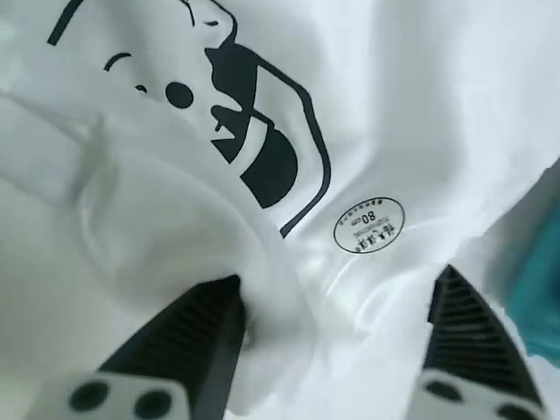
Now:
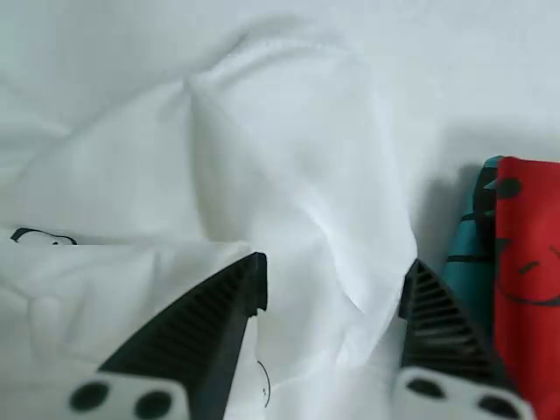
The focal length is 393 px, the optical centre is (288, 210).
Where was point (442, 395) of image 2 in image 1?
on the gripper
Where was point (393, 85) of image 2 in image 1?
out of view
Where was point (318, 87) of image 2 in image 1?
out of view
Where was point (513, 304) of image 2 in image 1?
out of view
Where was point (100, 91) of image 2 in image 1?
out of view
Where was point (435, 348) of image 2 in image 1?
on the gripper
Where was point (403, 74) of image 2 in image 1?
out of view
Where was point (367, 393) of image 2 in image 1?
[468, 266]
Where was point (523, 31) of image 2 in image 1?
out of view
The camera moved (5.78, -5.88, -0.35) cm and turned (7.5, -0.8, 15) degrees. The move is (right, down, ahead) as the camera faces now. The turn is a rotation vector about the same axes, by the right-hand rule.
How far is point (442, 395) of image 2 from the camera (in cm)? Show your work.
Match in image 1: it moves with the camera, so can't triangulate
Estimated depth: about 7.4 cm
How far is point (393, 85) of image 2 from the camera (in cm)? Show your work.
Match in image 1: out of view, so can't triangulate
Estimated depth: about 18.9 cm
